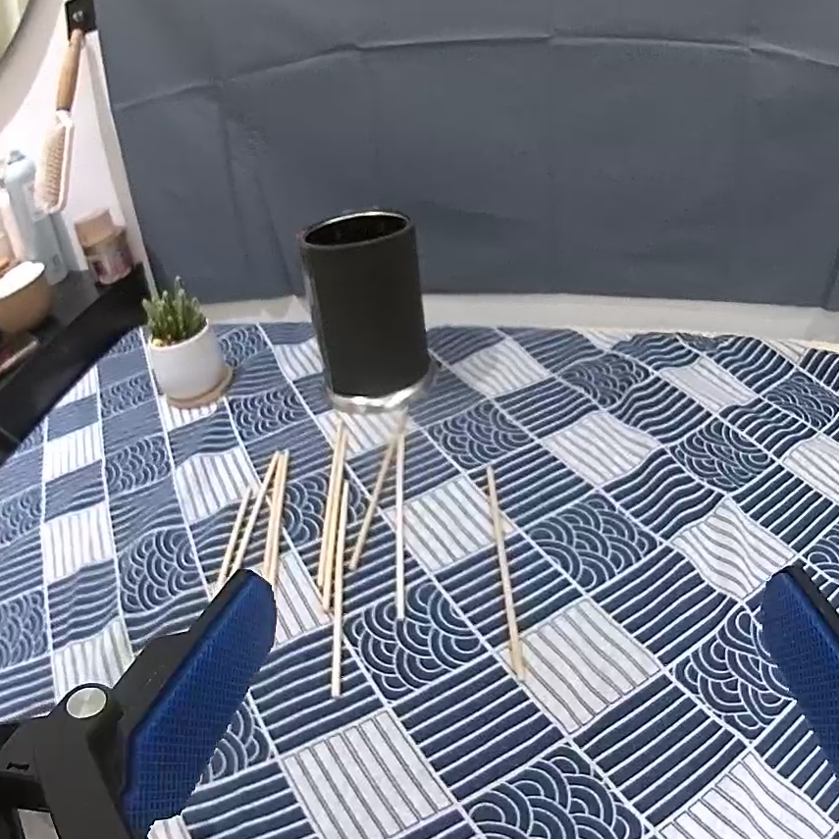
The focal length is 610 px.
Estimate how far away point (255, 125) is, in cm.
62.1
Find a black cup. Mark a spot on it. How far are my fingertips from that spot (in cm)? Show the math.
Where the fingertips would meet: at (513, 574), depth ≈ 12.9 cm
Black cup: at (362, 259), depth ≈ 47.7 cm
Ahead = object depth − fingertip depth = 47.7 − 12.9 = 34.8 cm
Right of the fingertips ≈ -12.1 cm
Down from the fingertips ≈ -15.9 cm
Distance = √(ahead² + right² + down²) = √(34.8² + (-12.1)² + (-15.9)²) = 40.1 cm
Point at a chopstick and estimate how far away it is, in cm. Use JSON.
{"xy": [514, 641], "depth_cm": 35.6}
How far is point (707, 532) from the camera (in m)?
0.424
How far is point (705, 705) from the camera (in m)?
0.312
